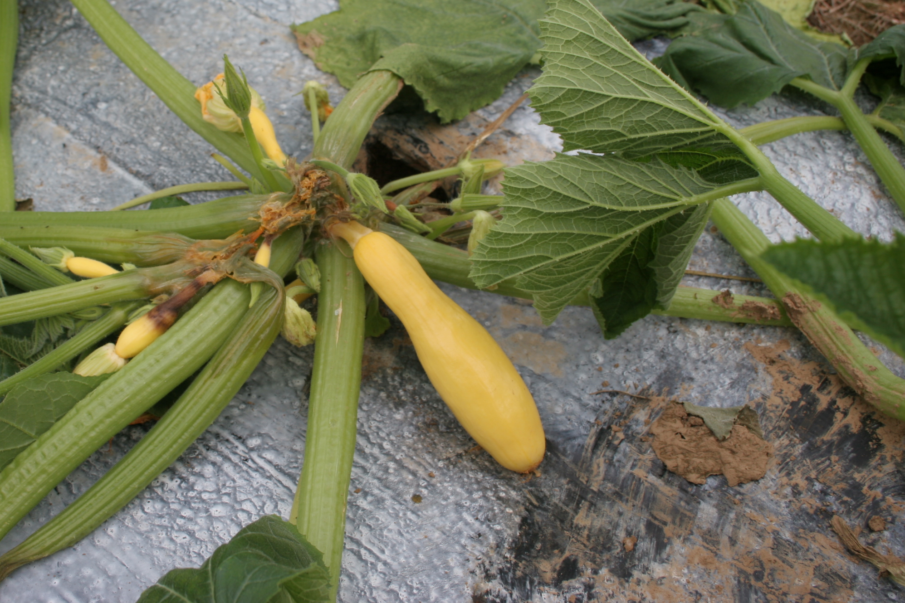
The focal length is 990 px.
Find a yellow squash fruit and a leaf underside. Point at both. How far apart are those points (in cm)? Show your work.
Yellow squash fruit: pixel (453, 351), depth: about 52.7 cm
Leaf underside: pixel (607, 187), depth: about 48.1 cm
Offset in the image plane: about 11.0 cm
Depth offset = 52.7 - 48.1 = 4.6 cm
Straight-line distance = sqrt(offset in the image plane^2 + depth offset^2) = sqrt(11.0^2 + 4.6^2) = 11.9 cm
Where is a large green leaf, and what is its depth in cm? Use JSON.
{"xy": [464, 13], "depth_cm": 73.4}
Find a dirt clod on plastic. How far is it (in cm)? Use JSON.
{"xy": [708, 449], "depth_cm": 54.3}
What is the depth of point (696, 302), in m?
0.583
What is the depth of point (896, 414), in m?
0.537
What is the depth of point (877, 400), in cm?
54.2
